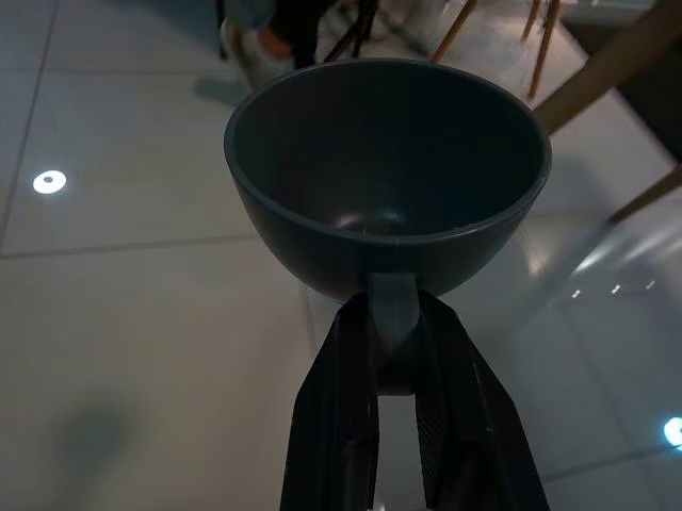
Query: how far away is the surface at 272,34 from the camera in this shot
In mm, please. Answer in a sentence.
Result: The surface at 272,34 sits 944 mm from the camera.
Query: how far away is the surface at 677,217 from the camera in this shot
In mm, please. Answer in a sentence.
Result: The surface at 677,217 sits 1108 mm from the camera.
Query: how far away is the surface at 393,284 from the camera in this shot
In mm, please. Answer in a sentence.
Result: The surface at 393,284 sits 96 mm from the camera.
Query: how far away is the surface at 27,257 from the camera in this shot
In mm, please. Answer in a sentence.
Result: The surface at 27,257 sits 836 mm from the camera.
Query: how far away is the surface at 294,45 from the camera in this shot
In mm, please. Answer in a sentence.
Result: The surface at 294,45 sits 960 mm from the camera.
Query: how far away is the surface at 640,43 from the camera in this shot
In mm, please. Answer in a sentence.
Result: The surface at 640,43 sits 473 mm from the camera.
